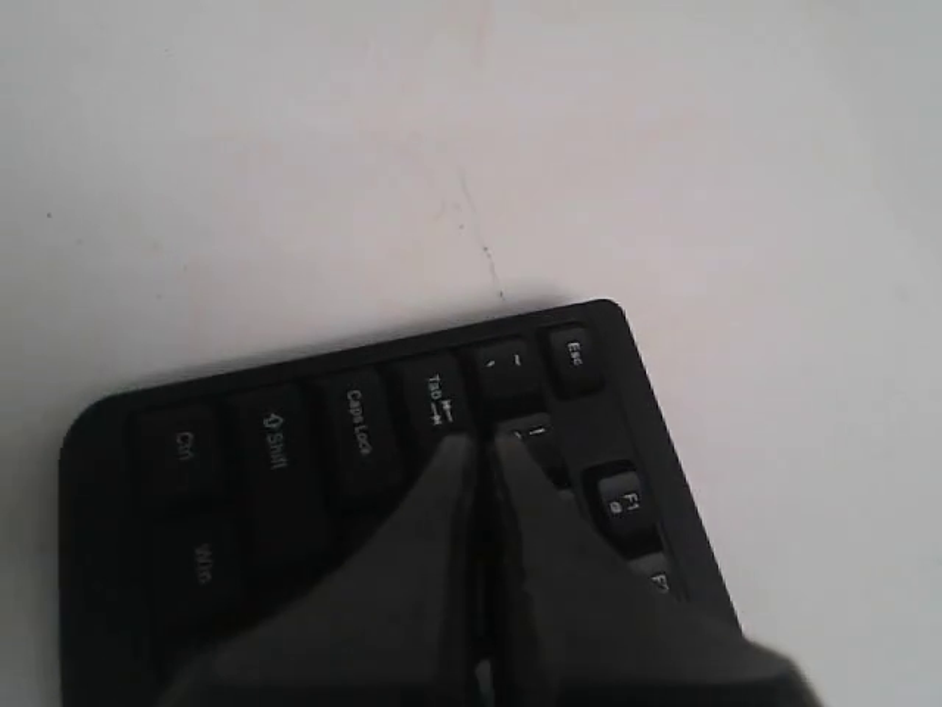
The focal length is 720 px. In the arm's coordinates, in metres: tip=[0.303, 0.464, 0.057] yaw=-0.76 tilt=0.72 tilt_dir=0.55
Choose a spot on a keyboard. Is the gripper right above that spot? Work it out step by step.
Keyboard: at (217, 494)
Where the gripper would land: (411, 544)
Gap right in the image ≈ -0.046 m
Gap up in the image ≈ 0.009 m
Image right, in the arm's axes = (cos(yaw), sin(yaw)) = (cos(-0.76), sin(-0.76)) = (0.725, -0.689)
Image up, in the arm's axes = (-sin(yaw), cos(yaw)) = (0.689, 0.725)
Move = gap right * image right + gap up * image up = -0.046 * (0.725, -0.689) + 0.009 * (0.689, 0.725) = (-0.027, 0.038) m
New position = tip + move = (0.303, 0.464) + (-0.027, 0.038) = (0.276, 0.502) m
Distance to move = sqrt((-0.027)^2 + 0.038^2) = 0.047 m
Lined up (within 0.02 m)? 0.047 >= 0.02, so no
